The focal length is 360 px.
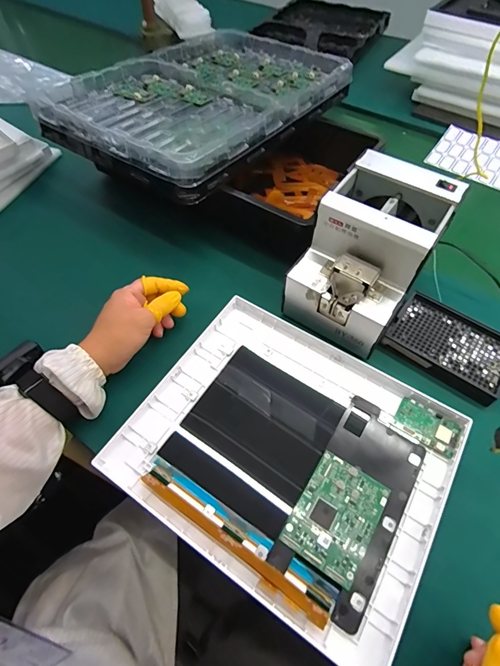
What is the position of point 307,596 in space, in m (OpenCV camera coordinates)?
(0.050, 0.229, 0.310)

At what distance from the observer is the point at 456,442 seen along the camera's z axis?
38.0 cm

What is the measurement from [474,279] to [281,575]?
0.415 meters

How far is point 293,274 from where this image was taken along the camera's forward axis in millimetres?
413

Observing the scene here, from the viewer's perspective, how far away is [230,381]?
1380mm

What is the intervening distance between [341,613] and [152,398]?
27.0cm

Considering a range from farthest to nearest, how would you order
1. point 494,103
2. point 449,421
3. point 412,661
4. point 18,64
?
point 18,64
point 494,103
point 449,421
point 412,661

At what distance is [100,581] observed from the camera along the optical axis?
18.19 inches

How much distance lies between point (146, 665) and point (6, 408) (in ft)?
1.134

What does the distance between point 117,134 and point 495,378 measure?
0.590m

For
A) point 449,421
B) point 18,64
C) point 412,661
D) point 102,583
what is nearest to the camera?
point 412,661

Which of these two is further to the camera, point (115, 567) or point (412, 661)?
point (115, 567)

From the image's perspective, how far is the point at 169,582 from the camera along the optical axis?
1.610ft

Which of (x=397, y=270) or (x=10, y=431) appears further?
(x=397, y=270)

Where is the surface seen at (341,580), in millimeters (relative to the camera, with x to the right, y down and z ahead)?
(80, 215, 309)

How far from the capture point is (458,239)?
37.28 inches

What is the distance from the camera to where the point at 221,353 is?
0.440m

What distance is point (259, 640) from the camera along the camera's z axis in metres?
0.465

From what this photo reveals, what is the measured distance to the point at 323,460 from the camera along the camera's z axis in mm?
364

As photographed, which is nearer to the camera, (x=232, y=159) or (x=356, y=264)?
(x=356, y=264)

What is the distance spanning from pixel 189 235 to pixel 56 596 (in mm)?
594

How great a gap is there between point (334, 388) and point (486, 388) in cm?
17.7

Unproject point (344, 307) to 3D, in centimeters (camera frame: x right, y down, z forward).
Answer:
(10.6, -2.8, 40.1)
